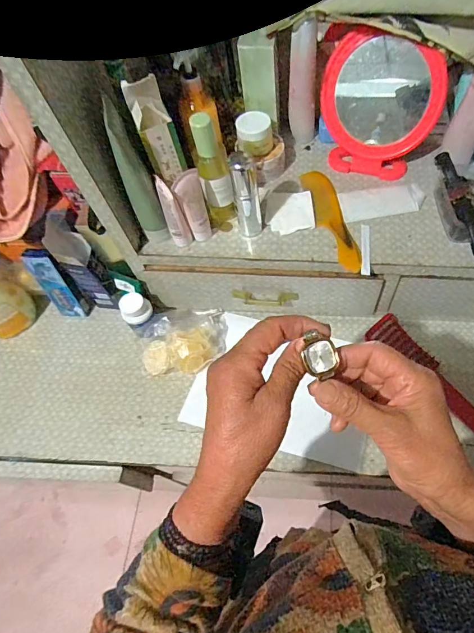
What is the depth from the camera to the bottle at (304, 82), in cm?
61.6
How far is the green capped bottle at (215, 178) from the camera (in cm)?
54.6
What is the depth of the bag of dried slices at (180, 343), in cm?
66.7
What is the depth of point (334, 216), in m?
0.606
